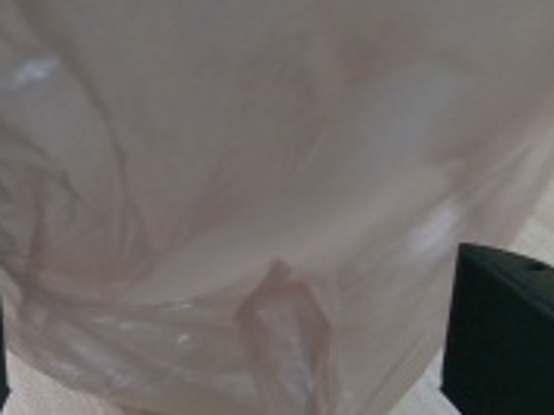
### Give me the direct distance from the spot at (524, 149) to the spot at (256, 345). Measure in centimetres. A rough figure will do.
Approximately 11 cm

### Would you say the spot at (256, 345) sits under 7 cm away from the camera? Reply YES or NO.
NO

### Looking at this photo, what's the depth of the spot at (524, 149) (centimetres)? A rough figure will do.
Approximately 22 cm

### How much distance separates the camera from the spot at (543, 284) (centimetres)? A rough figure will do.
Approximately 9 cm

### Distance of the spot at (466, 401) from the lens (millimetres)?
Approximately 98 mm

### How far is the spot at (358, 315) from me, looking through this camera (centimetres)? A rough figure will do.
Approximately 19 cm

